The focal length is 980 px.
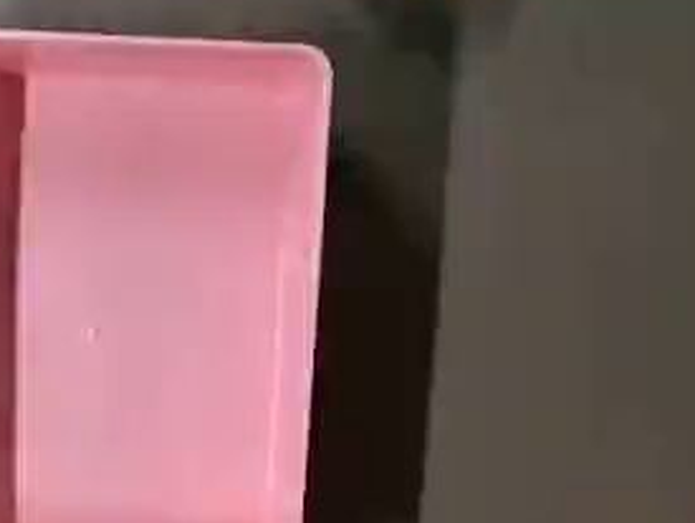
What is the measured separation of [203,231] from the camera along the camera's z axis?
579 mm

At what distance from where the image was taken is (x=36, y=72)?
55.2cm

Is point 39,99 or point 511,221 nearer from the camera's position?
point 39,99

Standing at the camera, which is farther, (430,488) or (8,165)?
(430,488)

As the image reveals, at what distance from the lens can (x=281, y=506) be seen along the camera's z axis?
0.536 meters

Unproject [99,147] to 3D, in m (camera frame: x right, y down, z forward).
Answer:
(-0.146, -0.067, 0.568)

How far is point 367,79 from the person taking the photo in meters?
0.587

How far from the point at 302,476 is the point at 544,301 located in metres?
0.197

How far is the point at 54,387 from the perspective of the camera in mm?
572

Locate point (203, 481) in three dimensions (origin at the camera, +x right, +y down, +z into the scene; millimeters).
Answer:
(-88, 135, 588)

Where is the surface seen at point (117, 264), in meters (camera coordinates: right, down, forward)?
(-0.137, 0.001, 0.573)

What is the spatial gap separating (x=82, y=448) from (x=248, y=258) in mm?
154

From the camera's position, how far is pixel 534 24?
597 millimetres

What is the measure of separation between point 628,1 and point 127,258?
326 mm

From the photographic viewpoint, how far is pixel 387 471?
604 millimetres

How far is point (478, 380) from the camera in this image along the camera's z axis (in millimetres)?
607

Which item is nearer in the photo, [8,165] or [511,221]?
[8,165]

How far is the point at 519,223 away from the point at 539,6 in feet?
0.411

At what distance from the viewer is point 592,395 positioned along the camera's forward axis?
2.024 ft

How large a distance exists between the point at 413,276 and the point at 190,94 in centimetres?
17.0
